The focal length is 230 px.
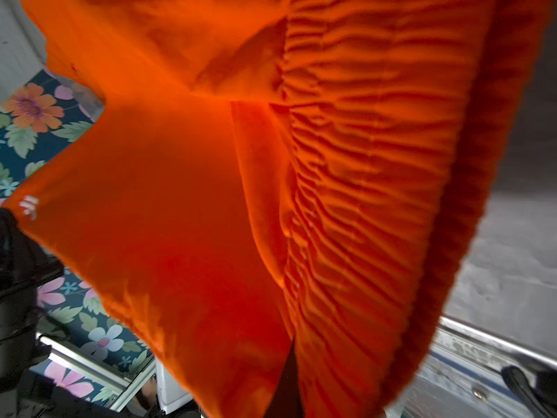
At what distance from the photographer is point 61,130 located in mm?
654

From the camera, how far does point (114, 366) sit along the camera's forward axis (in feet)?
2.51

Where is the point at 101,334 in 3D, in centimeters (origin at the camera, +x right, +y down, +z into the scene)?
(-47.6, 32.3, 73.6)

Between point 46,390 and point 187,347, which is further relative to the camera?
point 46,390

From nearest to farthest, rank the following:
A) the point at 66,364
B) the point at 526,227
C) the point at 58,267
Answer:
the point at 526,227 → the point at 58,267 → the point at 66,364

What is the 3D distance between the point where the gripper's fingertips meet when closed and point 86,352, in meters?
0.86

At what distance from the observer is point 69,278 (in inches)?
27.01

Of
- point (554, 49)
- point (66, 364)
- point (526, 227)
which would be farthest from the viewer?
point (66, 364)

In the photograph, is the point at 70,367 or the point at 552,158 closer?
the point at 552,158

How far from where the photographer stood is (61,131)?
2.147 feet

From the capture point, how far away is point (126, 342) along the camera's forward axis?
778 mm

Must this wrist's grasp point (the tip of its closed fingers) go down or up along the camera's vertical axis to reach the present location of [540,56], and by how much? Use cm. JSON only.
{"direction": "up", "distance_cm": 8.1}

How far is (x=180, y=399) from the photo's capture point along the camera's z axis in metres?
0.46

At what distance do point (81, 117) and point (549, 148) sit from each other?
0.86m

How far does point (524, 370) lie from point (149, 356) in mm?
191

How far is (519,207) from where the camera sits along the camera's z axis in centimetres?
6.7

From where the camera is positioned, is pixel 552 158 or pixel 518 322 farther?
pixel 518 322

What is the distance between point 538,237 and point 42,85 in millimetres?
880

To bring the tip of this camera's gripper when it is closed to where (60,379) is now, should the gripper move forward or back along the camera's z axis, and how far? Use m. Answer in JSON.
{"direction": "forward", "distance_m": 0.607}

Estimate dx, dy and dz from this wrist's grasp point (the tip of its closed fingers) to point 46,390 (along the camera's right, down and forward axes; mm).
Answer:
(-361, 210, 331)

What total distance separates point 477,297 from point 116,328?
0.90 meters

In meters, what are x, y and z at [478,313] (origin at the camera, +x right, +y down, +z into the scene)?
(0.112, 0.055, 0.116)

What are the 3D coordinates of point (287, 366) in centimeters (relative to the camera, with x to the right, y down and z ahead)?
(0.3, 4.3, 6.9)

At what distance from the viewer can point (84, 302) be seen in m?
0.71

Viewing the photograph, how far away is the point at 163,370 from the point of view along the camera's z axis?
92 millimetres
